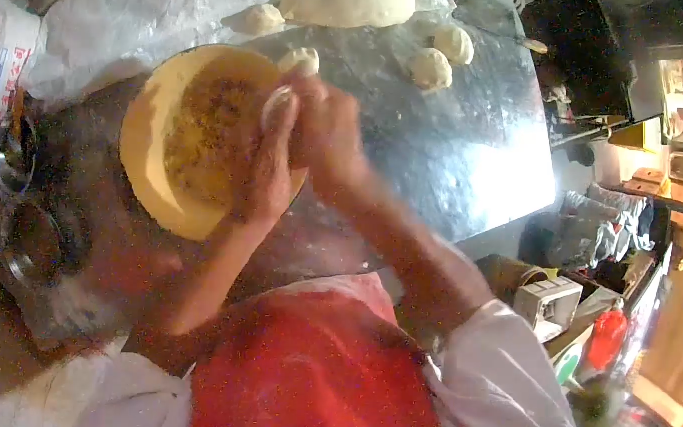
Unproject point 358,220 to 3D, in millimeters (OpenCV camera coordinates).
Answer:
(15, 7, 285)

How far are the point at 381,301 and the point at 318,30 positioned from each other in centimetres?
49.0

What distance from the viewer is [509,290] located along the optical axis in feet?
3.743

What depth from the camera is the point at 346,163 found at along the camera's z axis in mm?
269

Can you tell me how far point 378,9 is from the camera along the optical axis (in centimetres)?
43.0

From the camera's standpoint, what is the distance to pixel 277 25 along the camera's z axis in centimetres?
42.8

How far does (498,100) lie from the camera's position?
0.566 meters

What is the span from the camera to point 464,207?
58.7cm

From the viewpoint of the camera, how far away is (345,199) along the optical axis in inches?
10.94

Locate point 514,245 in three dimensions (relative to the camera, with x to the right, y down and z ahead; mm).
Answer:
(919, 170, 1434)

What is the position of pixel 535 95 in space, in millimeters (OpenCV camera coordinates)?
(472, -276, 589)

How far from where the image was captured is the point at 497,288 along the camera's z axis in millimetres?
1159

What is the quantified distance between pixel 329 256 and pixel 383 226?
0.264 meters

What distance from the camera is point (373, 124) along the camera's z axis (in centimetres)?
53.3

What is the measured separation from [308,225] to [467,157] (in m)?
0.344
